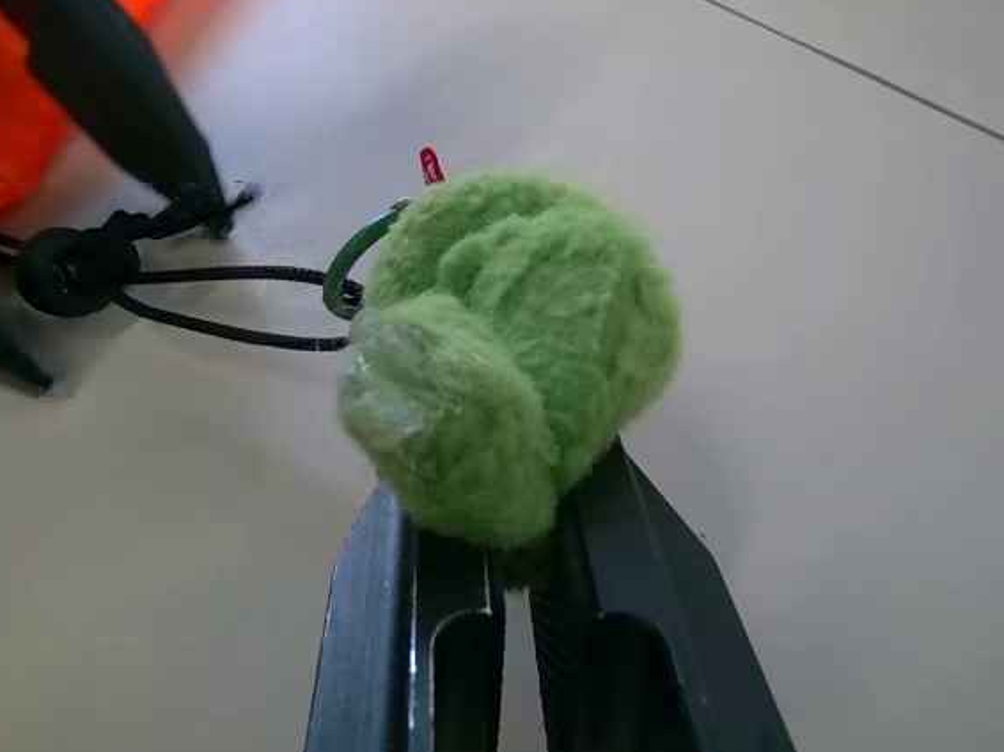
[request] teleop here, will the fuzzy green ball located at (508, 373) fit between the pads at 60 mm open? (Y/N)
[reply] Y
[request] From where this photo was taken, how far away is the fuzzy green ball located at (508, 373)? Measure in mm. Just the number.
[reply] 62
